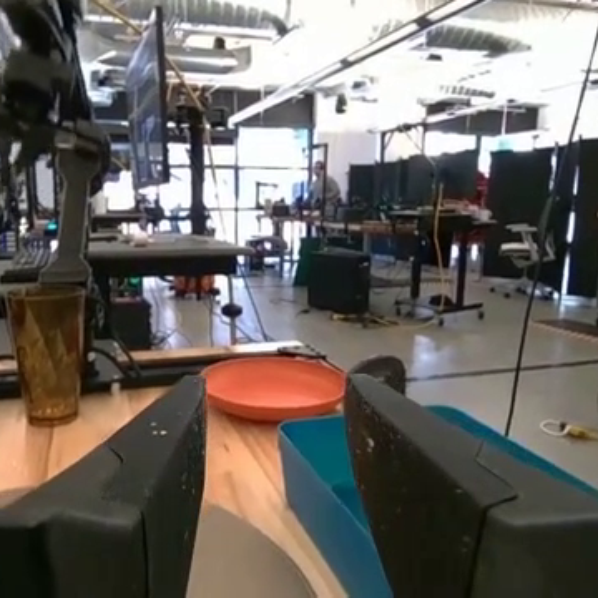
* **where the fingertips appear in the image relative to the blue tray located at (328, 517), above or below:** Above.
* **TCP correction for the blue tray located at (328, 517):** Right: 6 cm / down: 22 cm.
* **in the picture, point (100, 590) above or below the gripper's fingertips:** Below.
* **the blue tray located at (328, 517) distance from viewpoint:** 39 cm.
